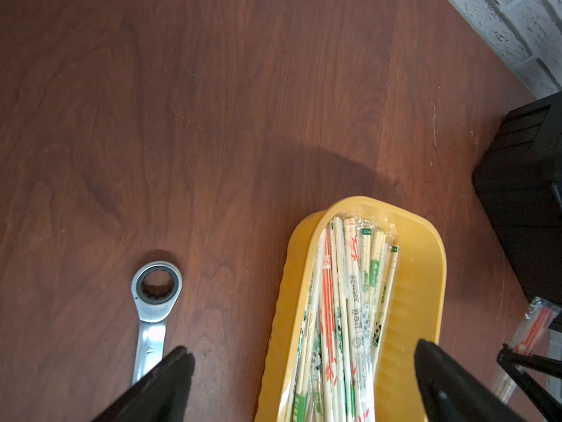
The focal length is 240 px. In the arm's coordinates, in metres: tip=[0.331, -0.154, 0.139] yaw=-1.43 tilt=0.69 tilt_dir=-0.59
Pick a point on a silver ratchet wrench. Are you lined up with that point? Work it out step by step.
Silver ratchet wrench: at (154, 306)
Spot straight below the gripper: (238, 279)
Gap right in the image ≈ -0.061 m
Gap up in the image ≈ -0.009 m
Image right, in the arm's axes = (cos(yaw), sin(yaw)) = (cos(-1.43), sin(-1.43)) = (0.140, -0.990)
Image up, in the arm's axes = (-sin(yaw), cos(yaw)) = (0.990, 0.140)
Move = gap right × image right + gap up × image up = -0.061 × (0.140, -0.990) + (-0.009) × (0.990, 0.140) = (-0.017, 0.059) m
New position = tip + move = (0.331, -0.154) + (-0.017, 0.059) = (0.314, -0.095) m
Distance to move = √((-0.017)² + 0.059²) = 0.061 m
Lined up (within 0.02 m)? 0.061 ≥ 0.02, so no
